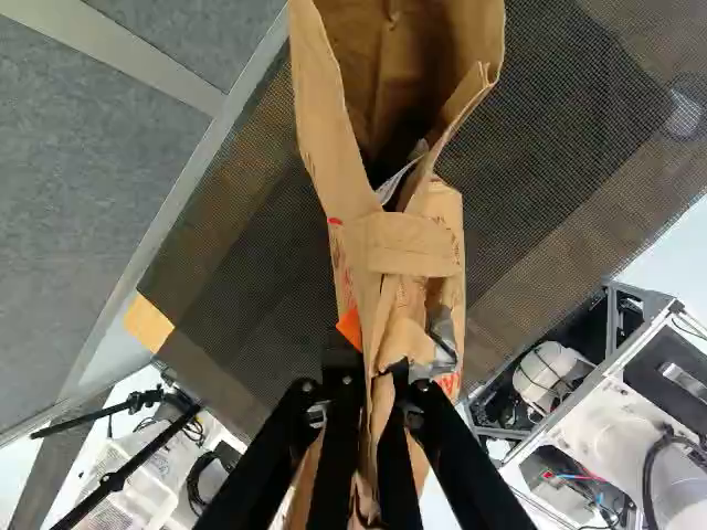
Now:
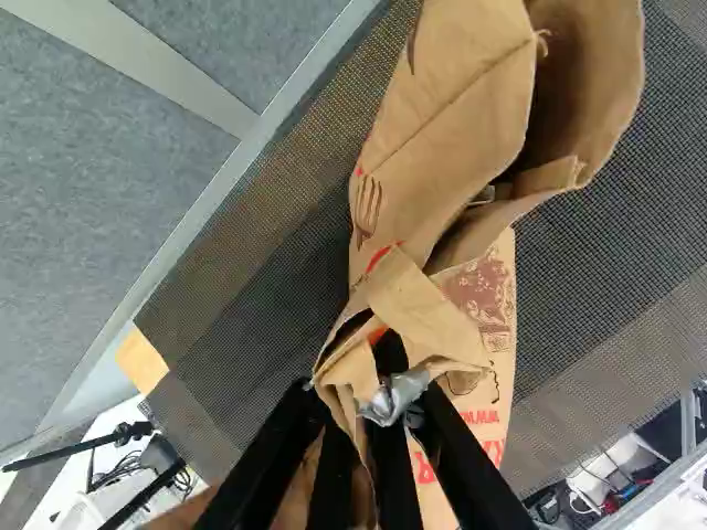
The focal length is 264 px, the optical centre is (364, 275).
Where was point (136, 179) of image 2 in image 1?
[130, 156]
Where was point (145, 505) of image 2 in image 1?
[165, 444]
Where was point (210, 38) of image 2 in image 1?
[180, 34]
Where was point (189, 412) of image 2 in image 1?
[196, 360]
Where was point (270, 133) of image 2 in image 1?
[238, 109]
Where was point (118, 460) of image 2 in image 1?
[134, 425]
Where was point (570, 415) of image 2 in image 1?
[499, 324]
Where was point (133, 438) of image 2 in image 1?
[145, 405]
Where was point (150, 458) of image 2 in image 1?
[164, 414]
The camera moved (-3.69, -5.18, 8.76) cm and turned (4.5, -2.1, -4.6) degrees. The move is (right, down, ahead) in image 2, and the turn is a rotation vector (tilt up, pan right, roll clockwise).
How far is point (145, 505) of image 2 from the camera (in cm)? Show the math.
In image 1: (165, 444)
Lens distortion: too large to triangulate
Depth ≈ 48.4 cm
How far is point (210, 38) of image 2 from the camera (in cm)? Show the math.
In image 1: (180, 34)
Lens distortion: too large to triangulate
Depth ≈ 25.0 cm
